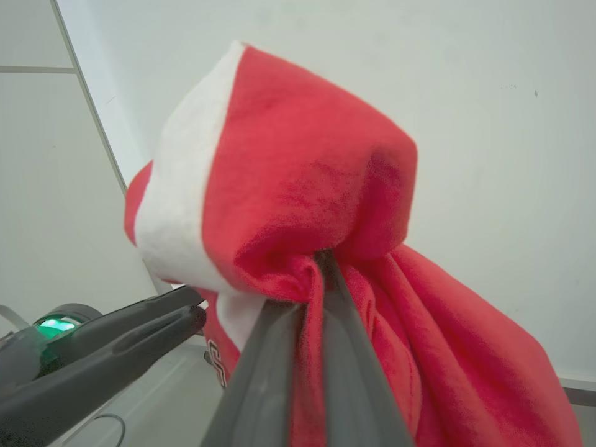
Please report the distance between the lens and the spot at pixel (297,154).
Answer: It's roughly 3.1 in from the lens.
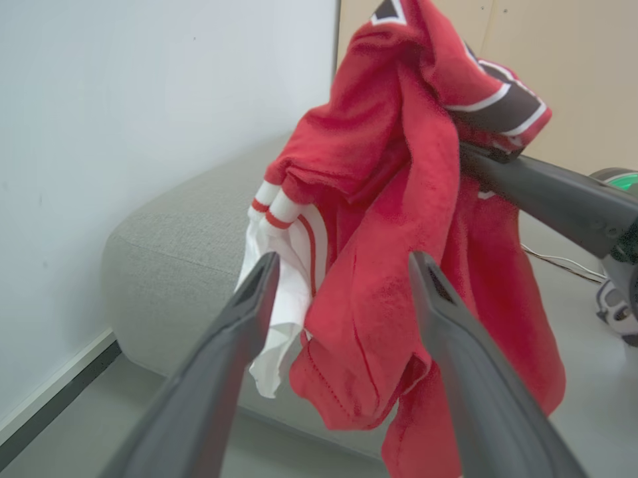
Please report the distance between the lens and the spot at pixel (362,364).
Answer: It's roughly 5.7 in from the lens.
